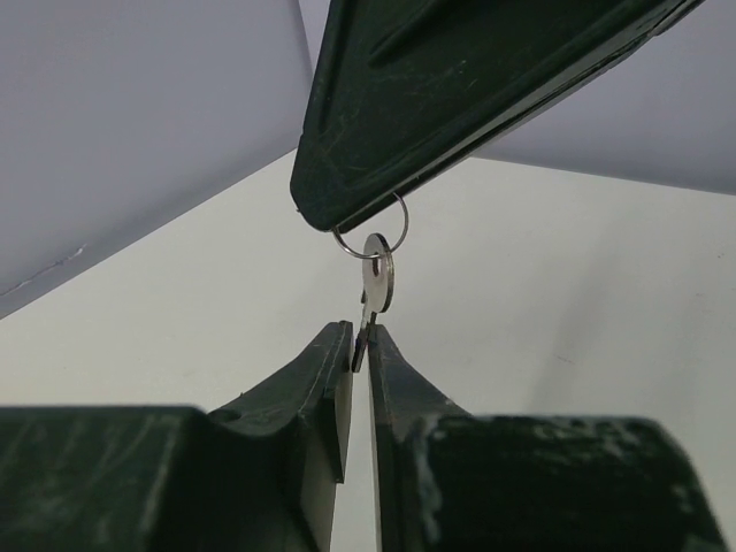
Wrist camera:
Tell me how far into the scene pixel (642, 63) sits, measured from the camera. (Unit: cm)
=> Around 50.1 centimeters.
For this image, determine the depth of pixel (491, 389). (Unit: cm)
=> Around 31.3 centimeters.
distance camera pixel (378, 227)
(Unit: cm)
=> Around 49.9 centimeters.
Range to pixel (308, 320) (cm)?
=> Around 39.3 centimeters.
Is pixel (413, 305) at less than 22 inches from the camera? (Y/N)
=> Y.
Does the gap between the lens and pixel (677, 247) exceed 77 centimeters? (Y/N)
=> N.
